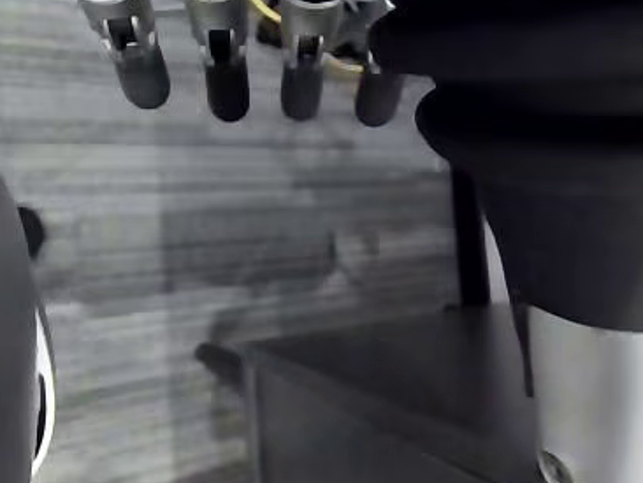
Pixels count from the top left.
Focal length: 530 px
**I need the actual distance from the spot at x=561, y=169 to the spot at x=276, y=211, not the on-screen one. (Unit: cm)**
The distance from the spot at x=561, y=169 to the spot at x=276, y=211 is 66.9 centimeters.

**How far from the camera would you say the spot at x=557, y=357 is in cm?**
The spot at x=557, y=357 appears at a camera distance of 8.9 centimeters.

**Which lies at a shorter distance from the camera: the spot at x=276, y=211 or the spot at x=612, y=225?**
Of the spot at x=276, y=211 and the spot at x=612, y=225, the lower depth value goes to the spot at x=612, y=225.

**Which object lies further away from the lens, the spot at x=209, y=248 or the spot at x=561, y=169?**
In terms of distance to the camera, between the spot at x=209, y=248 and the spot at x=561, y=169 the larger belongs to the spot at x=209, y=248.

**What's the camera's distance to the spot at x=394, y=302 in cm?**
The distance between the lens and the spot at x=394, y=302 is 82.2 centimeters.

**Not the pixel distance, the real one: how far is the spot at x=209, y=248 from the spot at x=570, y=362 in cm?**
The distance from the spot at x=209, y=248 to the spot at x=570, y=362 is 61.9 centimeters.

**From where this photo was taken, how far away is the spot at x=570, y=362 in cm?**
The camera is separated from the spot at x=570, y=362 by 8.7 centimeters.

